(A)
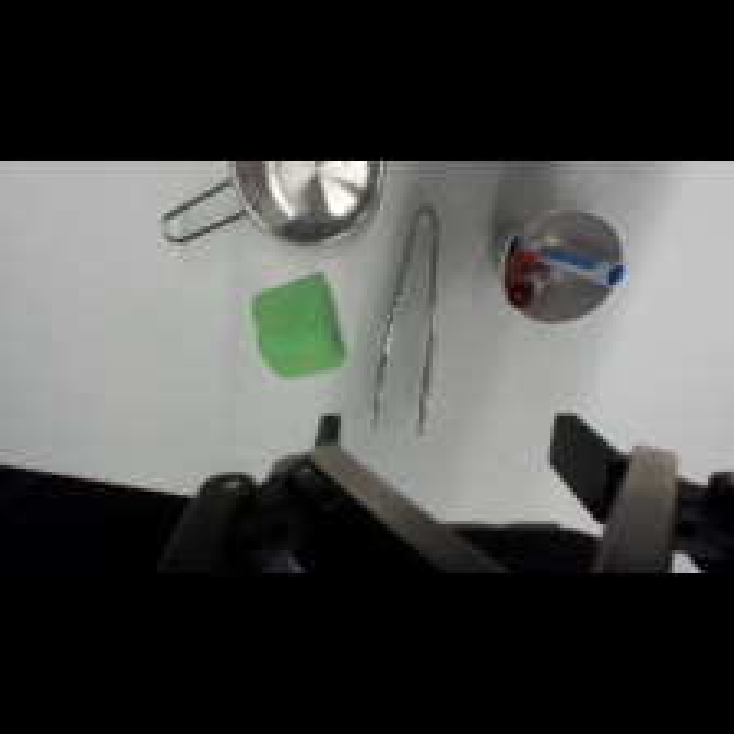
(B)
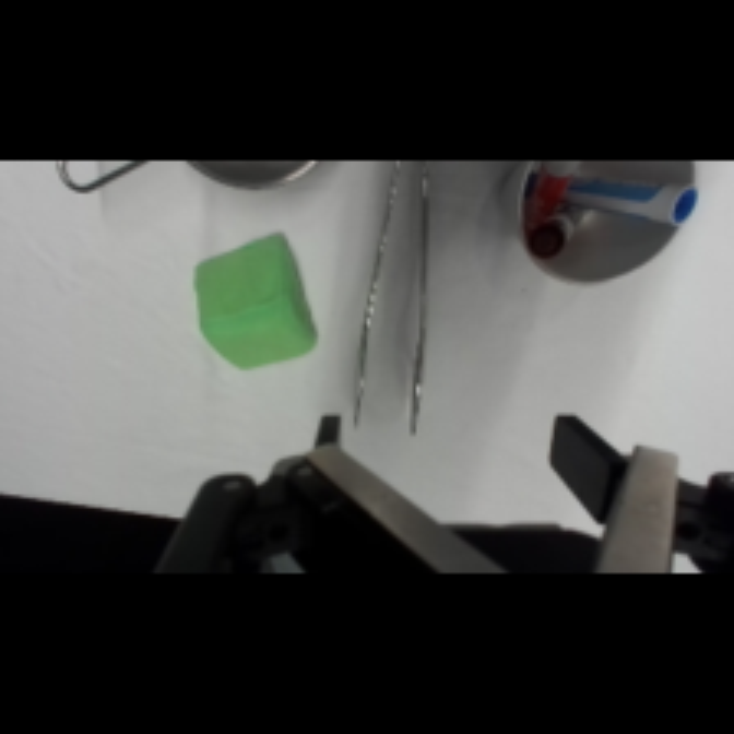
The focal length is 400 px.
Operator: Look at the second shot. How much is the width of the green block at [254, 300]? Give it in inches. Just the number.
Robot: 3.3
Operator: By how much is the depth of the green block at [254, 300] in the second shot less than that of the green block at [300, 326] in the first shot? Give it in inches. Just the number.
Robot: 3.7
